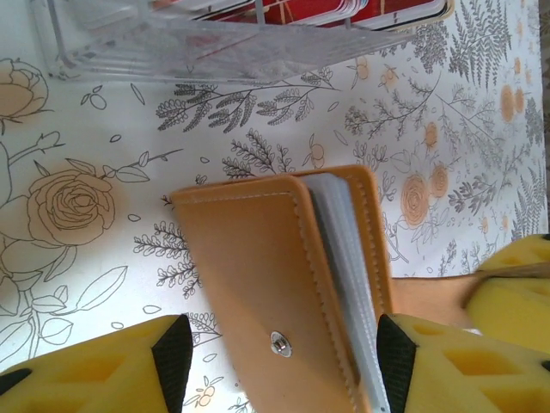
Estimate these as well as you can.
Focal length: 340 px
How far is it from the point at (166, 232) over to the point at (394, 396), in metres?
They're about 0.10 m apart.
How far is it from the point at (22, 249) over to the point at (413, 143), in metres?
They're about 0.24 m apart.
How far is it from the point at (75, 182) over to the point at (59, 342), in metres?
They're about 0.05 m apart.
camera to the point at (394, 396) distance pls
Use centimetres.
Depth: 8 cm.
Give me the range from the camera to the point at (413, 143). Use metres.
0.25 m or so.
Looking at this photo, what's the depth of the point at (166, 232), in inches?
Depth: 5 in.
